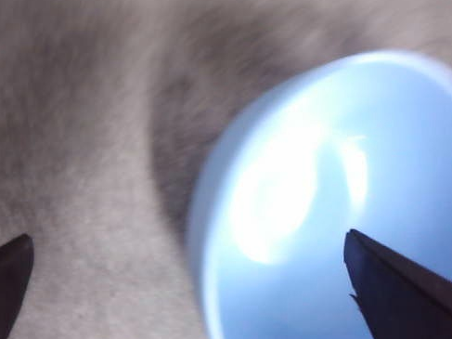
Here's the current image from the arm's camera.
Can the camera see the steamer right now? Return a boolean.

False

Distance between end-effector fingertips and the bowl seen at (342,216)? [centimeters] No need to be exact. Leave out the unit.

11

